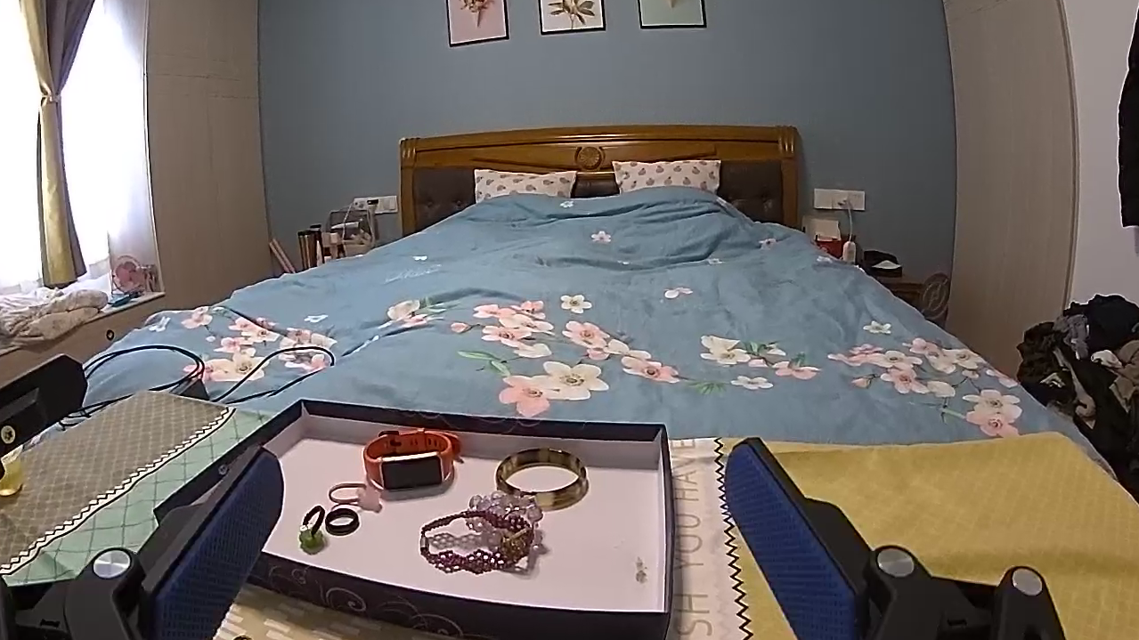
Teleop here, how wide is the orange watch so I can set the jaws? 66 millimetres
